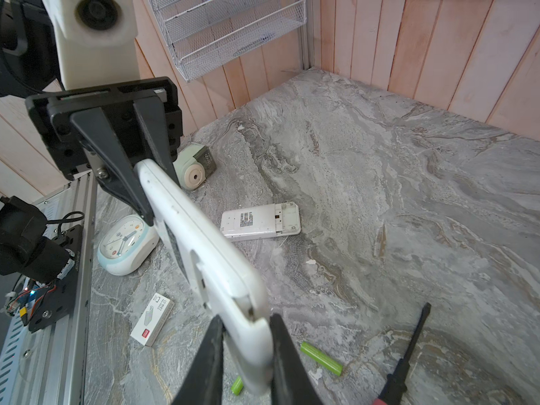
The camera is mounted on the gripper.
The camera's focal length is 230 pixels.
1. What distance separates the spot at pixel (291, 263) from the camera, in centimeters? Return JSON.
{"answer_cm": 32.4}
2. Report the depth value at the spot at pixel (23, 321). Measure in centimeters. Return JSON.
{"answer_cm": 33.1}
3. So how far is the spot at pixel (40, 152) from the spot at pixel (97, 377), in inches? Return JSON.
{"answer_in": 21.8}
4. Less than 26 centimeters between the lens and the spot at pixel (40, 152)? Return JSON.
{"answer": false}
